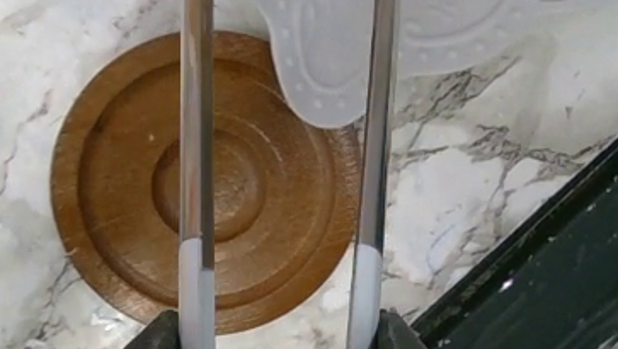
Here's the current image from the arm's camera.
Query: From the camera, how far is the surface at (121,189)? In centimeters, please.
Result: about 25.6 cm
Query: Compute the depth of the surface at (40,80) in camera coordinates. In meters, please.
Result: about 0.252 m
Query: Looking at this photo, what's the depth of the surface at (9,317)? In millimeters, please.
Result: about 264 mm
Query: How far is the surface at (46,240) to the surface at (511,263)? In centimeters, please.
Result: about 18.3 cm
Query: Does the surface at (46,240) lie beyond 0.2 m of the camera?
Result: yep
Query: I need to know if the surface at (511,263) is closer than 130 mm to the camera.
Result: nope
